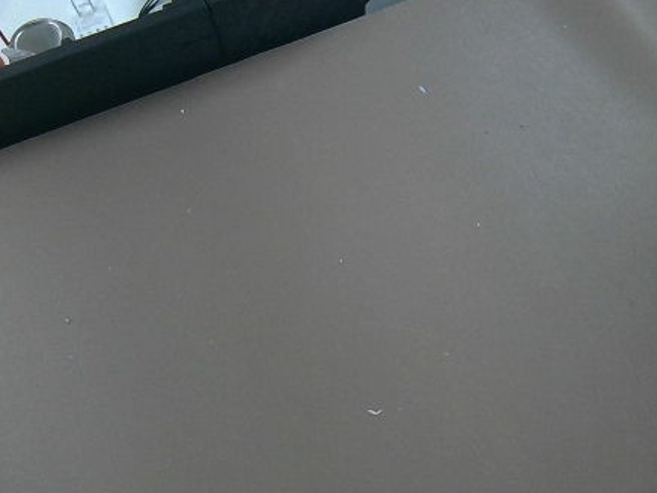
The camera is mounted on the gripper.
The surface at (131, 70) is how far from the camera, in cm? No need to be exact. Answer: I'd estimate 47 cm.
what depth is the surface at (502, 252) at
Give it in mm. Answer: Roughly 416 mm from the viewpoint.
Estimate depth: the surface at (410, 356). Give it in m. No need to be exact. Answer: The surface at (410, 356) sits about 0.39 m away.
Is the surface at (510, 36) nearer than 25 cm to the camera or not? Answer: nope
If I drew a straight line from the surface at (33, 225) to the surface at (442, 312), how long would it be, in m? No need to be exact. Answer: ~0.26 m
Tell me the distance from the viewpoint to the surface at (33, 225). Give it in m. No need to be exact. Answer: Somewhere near 0.45 m.
